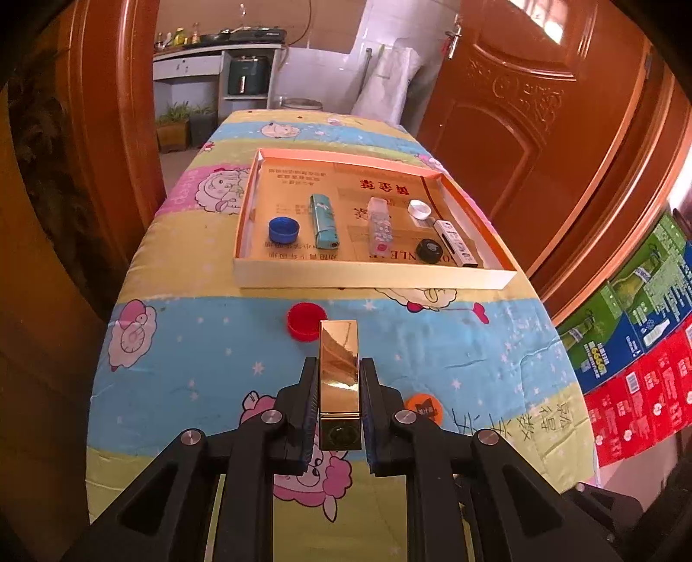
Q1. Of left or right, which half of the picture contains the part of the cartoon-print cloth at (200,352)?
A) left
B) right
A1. A

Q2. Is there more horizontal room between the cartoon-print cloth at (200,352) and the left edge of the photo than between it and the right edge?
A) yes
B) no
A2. B

